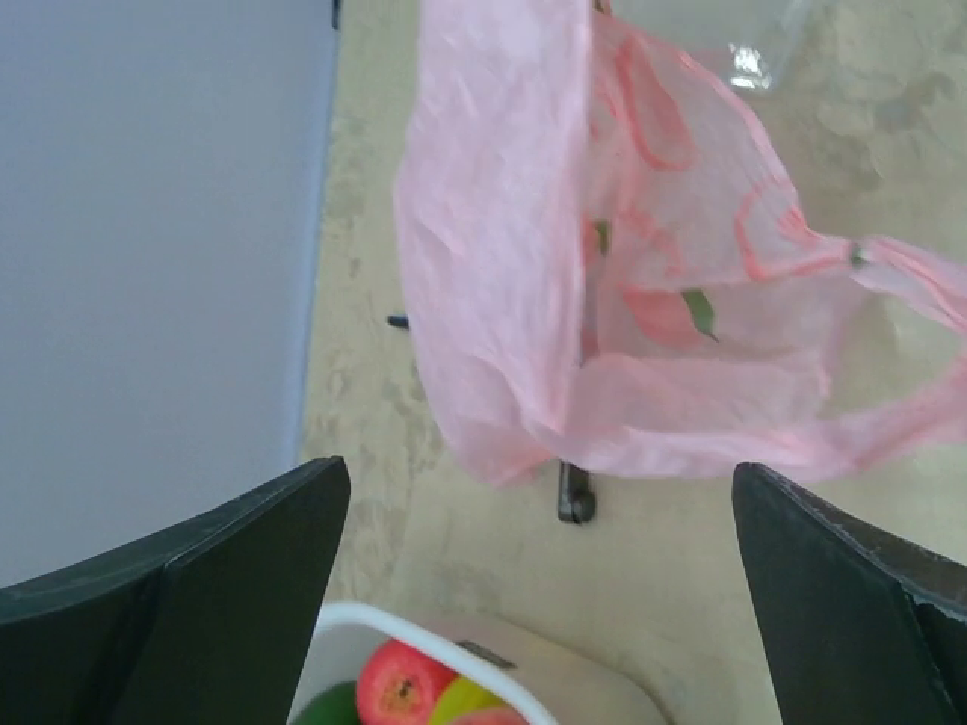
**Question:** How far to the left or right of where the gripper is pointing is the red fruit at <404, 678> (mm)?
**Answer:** 98mm to the left

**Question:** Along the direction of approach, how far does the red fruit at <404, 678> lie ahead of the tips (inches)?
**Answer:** 1.7in

